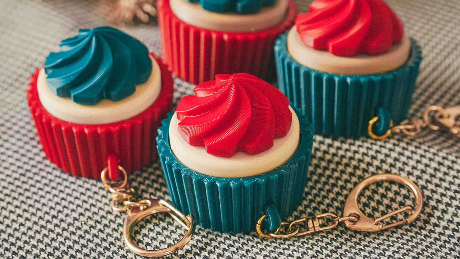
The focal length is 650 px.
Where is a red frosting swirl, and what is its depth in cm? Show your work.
Position in the image: (234, 115)
Edges: (177, 118), (290, 112)
Apparent span = √((290 − 177)² + (118 − 112)²) = 113 px
Physical span ≈ 4.0 cm
Depth = focal length × physical span ÷ apparent span = 650 × 4.0 ÷ 113 = 23.0 cm
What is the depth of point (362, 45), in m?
0.26
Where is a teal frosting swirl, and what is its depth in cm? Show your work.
Position in the image: (98, 66)
Edges: (46, 74), (149, 57)
Apparent span = √((149 − 46)² + (74 − 57)²) = 104 px
Physical span ≈ 4.1 cm
Depth = focal length × physical span ÷ apparent span = 650 × 4.1 ÷ 104 = 25.6 cm
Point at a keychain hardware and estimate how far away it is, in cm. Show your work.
Position in the image: (352, 212)
Edges: (260, 234), (421, 196)
Apparent span = √((421 − 260)² + (234 − 196)²) = 165 px
Physical span ≈ 6.2 cm
Depth = focal length × physical span ÷ apparent span = 650 × 6.2 ÷ 165 = 24.4 cm
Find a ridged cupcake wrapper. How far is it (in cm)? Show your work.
Position in the image: (236, 191)
Edges: (170, 190), (305, 182)
Apparent span = √((305 − 170)² + (190 − 182)²) = 135 px
Physical span ≈ 4.9 cm
Depth = focal length × physical span ÷ apparent span = 650 × 4.9 ÷ 135 = 23.6 cm
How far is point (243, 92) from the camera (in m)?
0.23
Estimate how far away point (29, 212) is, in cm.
25.2
